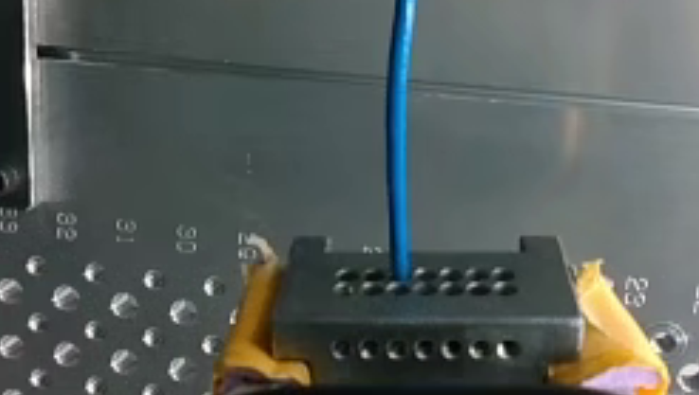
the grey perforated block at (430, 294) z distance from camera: 12.0 centimeters.
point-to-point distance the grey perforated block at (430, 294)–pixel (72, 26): 18.7 centimeters.
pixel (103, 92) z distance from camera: 27.0 centimeters.
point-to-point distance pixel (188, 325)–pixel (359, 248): 6.3 centimeters.
